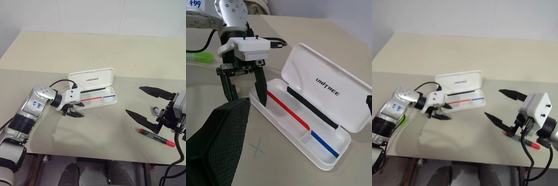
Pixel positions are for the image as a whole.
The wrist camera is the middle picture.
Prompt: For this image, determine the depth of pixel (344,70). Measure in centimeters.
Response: Maybe 29.2 centimeters.

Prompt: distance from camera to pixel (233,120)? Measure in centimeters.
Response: Close to 8.0 centimeters.

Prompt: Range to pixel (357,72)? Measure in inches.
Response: Estimated at 20.1 inches.

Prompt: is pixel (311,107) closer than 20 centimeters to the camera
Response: No

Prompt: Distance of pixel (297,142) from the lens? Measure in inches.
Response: Around 11.0 inches.

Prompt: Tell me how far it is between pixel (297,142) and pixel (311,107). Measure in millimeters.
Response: Just about 84 millimeters.

